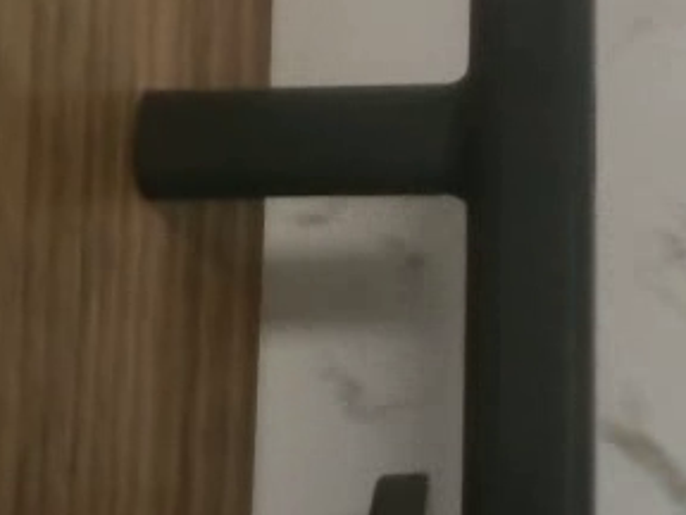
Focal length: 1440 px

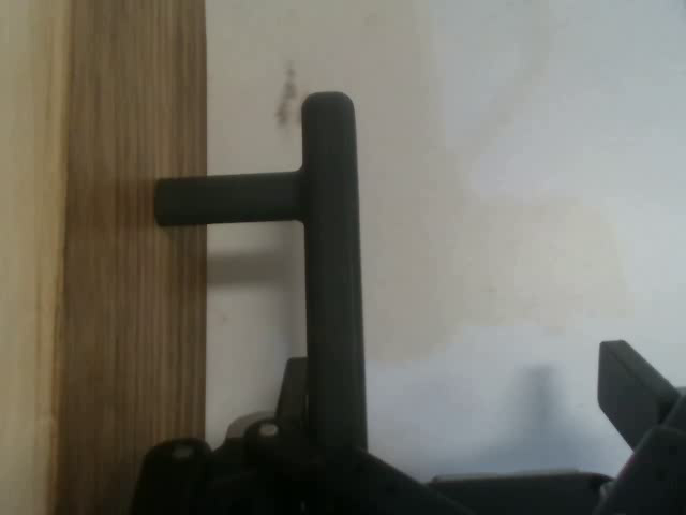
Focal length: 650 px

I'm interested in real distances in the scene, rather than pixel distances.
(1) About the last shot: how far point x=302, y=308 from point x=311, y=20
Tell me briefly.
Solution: Around 11.6 cm.
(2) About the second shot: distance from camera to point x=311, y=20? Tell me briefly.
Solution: Close to 26.2 cm.
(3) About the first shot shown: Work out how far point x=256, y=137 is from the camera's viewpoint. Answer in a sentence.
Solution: The depth is 16.6 cm.
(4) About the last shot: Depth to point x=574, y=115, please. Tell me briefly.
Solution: 24.9 cm, roughly.
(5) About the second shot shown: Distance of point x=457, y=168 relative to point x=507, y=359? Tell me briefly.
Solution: About 7.4 cm.
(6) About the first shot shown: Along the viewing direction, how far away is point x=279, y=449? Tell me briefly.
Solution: Looks like 24.0 cm.
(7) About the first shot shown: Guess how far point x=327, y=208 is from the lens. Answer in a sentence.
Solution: Point x=327, y=208 sits about 24.5 cm away.
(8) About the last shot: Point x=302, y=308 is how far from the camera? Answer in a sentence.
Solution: It's 24.2 cm away.
